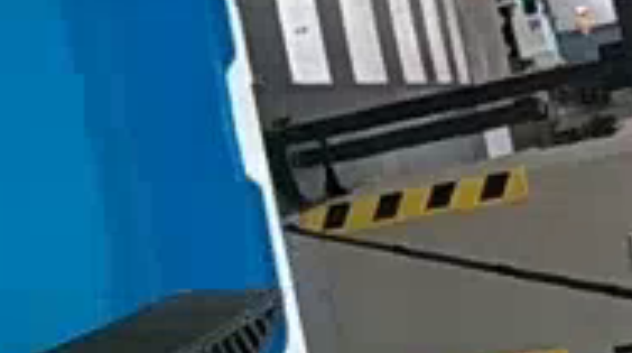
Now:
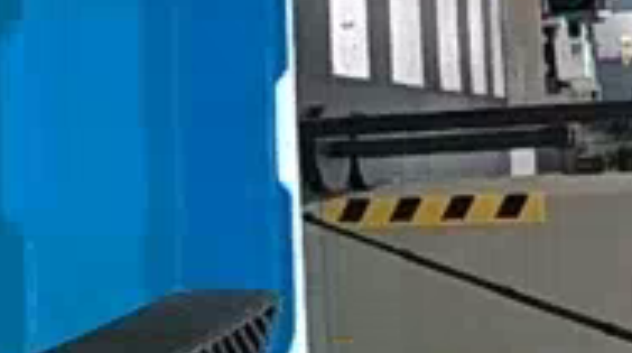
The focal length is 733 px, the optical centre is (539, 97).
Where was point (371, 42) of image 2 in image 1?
[327, 44]
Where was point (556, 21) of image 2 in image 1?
[510, 0]
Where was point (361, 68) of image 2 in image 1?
[321, 73]
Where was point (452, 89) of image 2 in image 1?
[417, 81]
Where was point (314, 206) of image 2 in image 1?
[294, 218]
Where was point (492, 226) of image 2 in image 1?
[478, 210]
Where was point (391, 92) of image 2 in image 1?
[356, 93]
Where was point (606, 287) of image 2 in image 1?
[601, 251]
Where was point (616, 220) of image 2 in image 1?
[600, 184]
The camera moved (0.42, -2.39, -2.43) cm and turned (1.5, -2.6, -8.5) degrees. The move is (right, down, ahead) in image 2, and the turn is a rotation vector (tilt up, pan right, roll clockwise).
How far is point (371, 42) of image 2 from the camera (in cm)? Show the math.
Same point in image 1: (327, 44)
Lens distortion: small
With the camera's turn undone = (327, 44) rotated by (-1.5, 2.6, 8.5) degrees = (371, 36)
Parallax in y = 36 - 42 = -6 px, too small to triangulate
Estimated depth: about 321.3 cm
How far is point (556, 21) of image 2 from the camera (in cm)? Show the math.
Same point in image 1: (510, 0)
Lens distortion: small
With the camera's turn undone = (510, 0) rotated by (-1.5, 2.6, 8.5) degrees = (556, 19)
Parallax in y = 19 - 21 = -2 px, too small to triangulate
Estimated depth: about 835.5 cm
